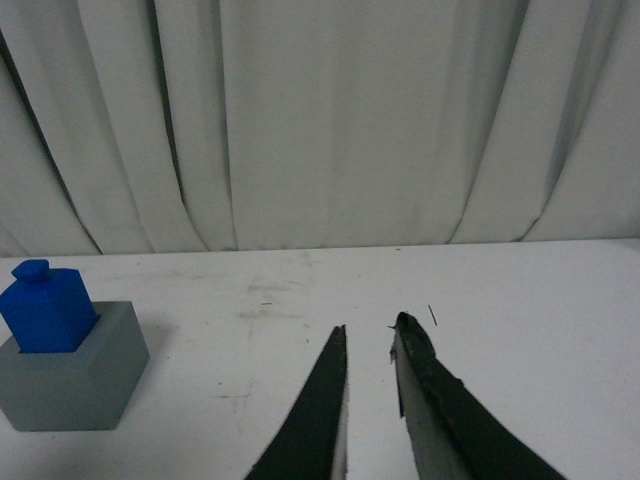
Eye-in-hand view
What depth does the camera see pixel (60, 182) at?
It's about 54.4 centimetres away.
What depth would a depth sensor at the camera report for pixel (49, 137)?
I'd estimate 48.4 centimetres.
Tell me how far into the scene pixel (388, 184) sits, measured from the camera.
Estimated at 54.9 centimetres.
What is the direct line distance between pixel (356, 108) and pixel (332, 428)?
approx 46.3 centimetres
Pixel (332, 428) and pixel (316, 318): which is further from the camera?
Pixel (316, 318), by depth.
Work out how far pixel (551, 252) is from the camera's viewpoint.
Roughly 61.1 centimetres from the viewpoint.
